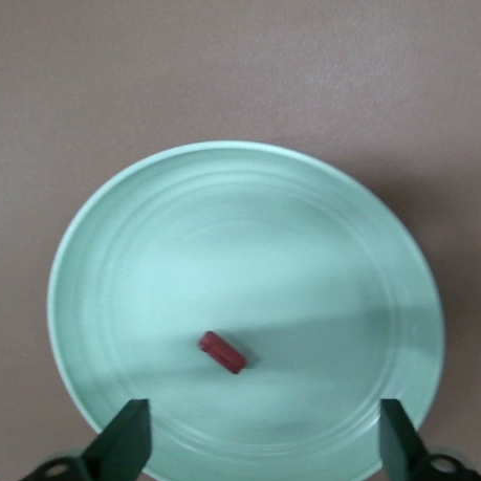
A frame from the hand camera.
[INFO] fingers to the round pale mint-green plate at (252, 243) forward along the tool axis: 4.9 centimetres
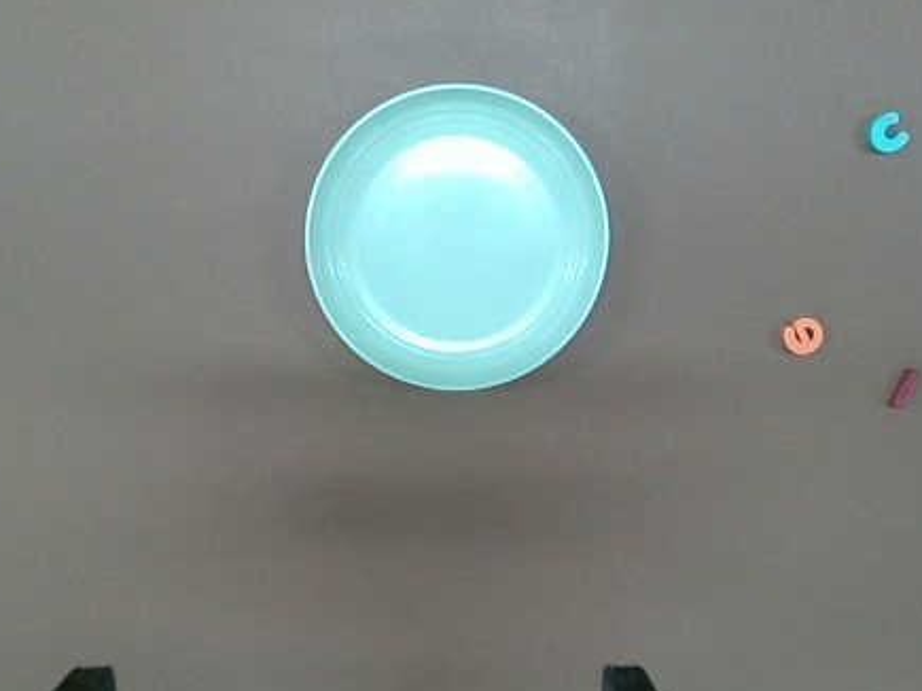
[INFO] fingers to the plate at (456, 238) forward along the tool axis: 40.2 centimetres
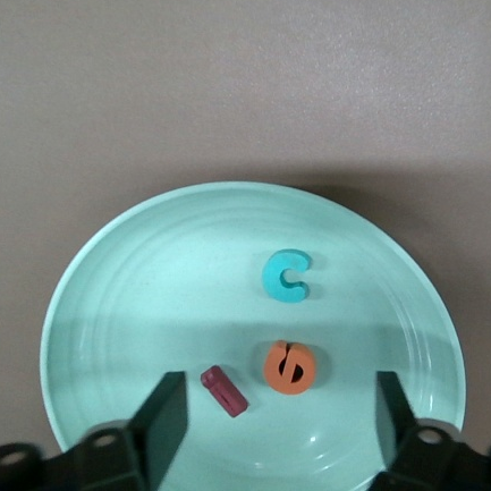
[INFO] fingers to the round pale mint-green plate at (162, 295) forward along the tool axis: 5.4 centimetres
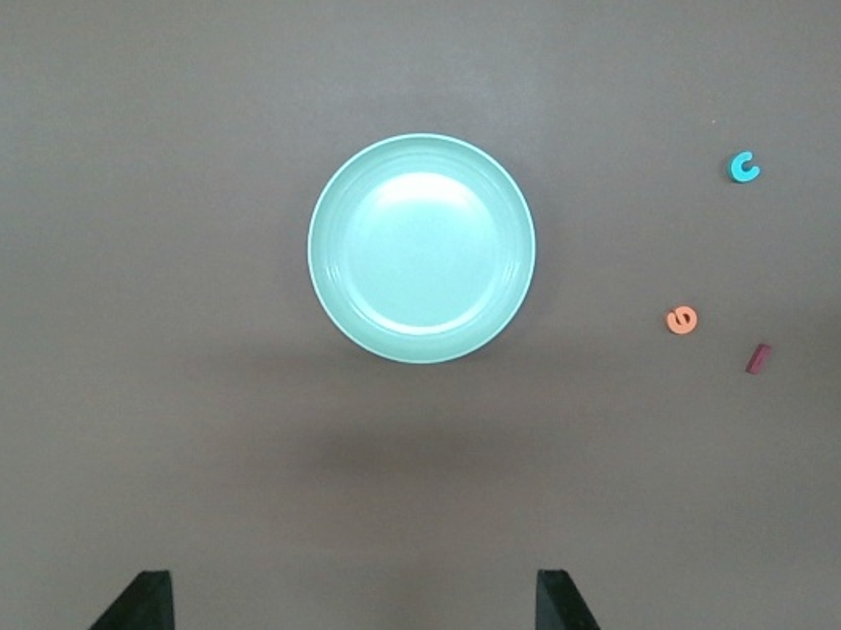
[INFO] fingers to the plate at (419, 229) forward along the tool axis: 39.9 centimetres
